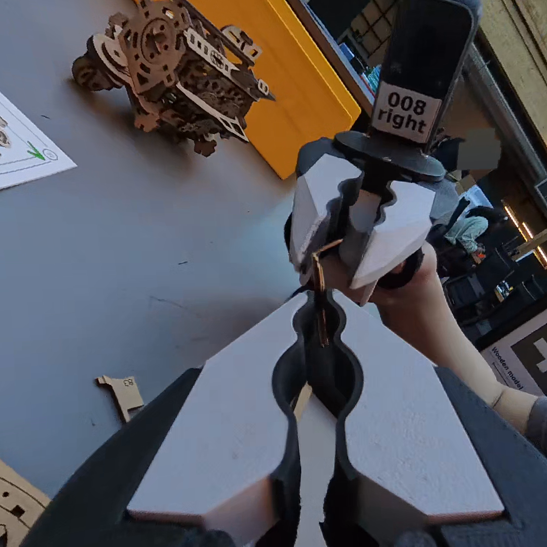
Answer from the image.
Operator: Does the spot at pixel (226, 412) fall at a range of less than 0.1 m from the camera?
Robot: Yes.
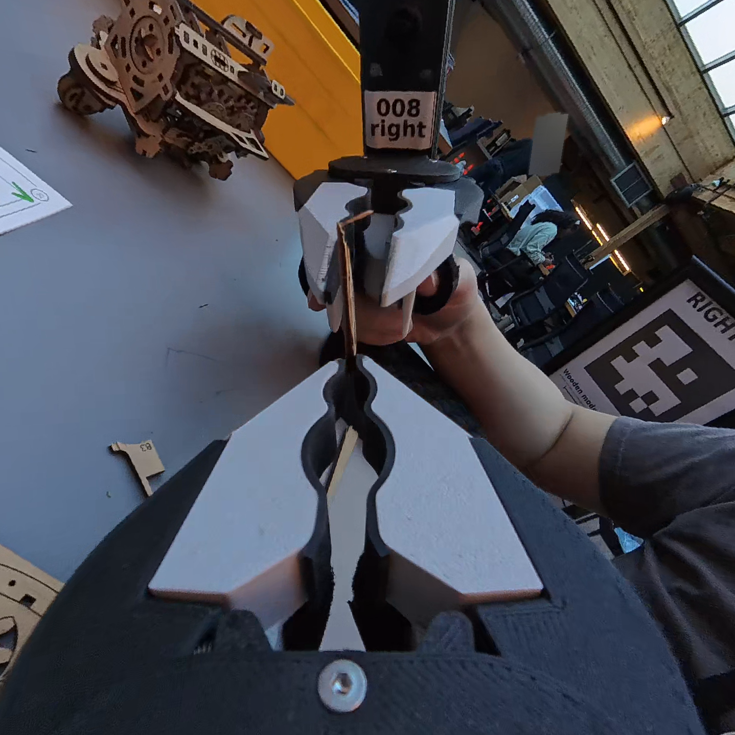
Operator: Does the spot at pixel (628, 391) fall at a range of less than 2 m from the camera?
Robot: Yes.
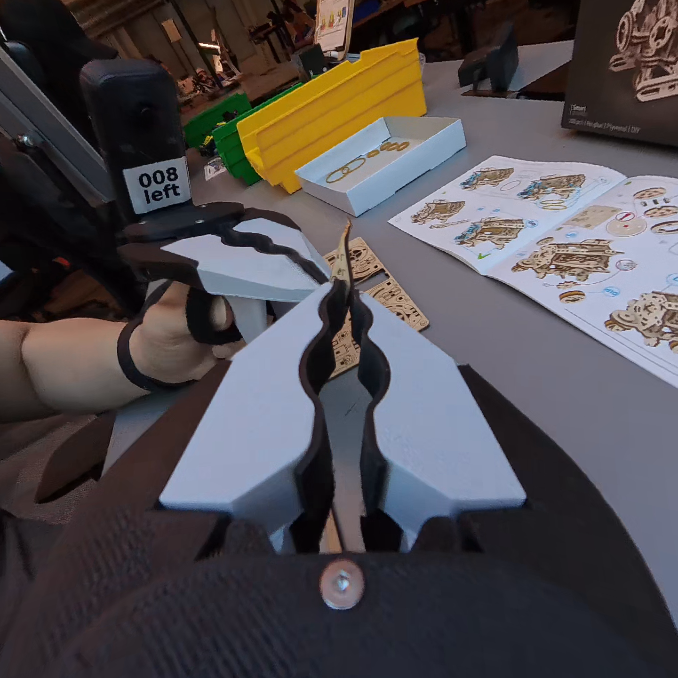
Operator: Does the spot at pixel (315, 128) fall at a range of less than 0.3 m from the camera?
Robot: No.
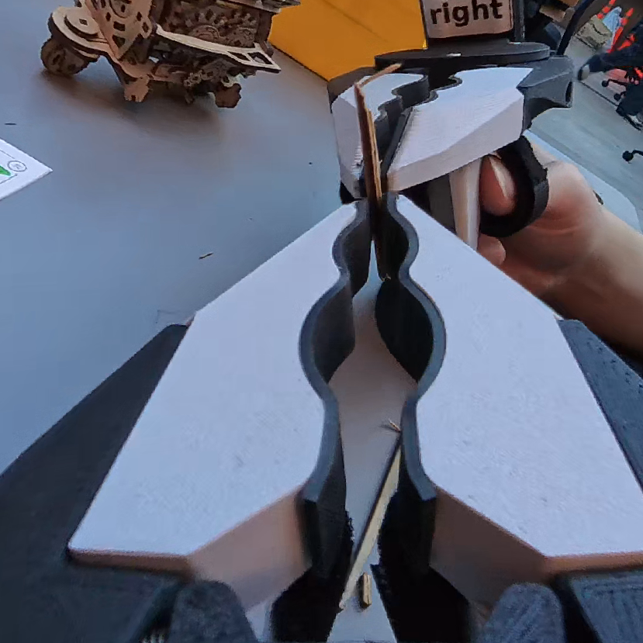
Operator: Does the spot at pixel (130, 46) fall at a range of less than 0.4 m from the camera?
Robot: Yes.
